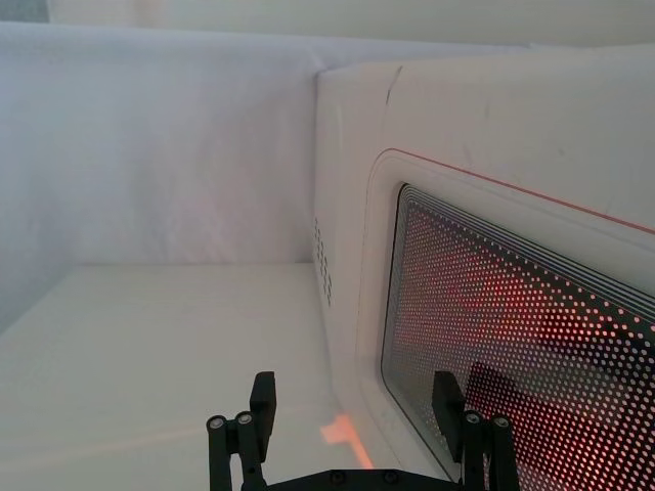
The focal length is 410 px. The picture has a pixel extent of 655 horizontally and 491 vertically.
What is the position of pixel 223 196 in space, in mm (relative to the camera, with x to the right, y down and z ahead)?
(-141, -64, 532)

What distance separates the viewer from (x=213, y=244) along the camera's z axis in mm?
553

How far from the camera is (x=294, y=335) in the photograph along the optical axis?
0.427m

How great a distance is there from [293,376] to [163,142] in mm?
328

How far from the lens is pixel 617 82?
0.291 feet

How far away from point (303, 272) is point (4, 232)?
387mm

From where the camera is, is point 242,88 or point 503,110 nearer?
point 503,110

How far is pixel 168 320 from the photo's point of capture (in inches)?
17.04

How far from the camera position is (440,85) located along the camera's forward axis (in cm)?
16.0

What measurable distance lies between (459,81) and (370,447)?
0.830 ft

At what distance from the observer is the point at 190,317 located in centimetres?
44.1

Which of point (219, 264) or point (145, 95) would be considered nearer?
point (145, 95)

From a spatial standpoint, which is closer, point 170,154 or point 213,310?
point 213,310

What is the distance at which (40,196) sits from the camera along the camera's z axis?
0.507 metres

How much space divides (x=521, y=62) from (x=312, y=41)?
41.0 cm

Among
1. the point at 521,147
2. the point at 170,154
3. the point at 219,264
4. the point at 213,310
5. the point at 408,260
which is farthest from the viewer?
the point at 219,264

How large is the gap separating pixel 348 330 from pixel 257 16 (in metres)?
0.472

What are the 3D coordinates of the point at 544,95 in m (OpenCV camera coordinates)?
(0.058, -0.041, 0.109)

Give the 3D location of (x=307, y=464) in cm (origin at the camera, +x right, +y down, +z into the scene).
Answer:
(-1.7, 15.8, 29.0)

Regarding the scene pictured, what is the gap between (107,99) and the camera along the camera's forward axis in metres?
0.475

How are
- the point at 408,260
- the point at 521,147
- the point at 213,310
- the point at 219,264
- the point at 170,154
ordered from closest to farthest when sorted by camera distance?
1. the point at 521,147
2. the point at 408,260
3. the point at 213,310
4. the point at 170,154
5. the point at 219,264

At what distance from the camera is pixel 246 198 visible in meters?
0.536

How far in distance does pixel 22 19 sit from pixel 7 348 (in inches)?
17.46
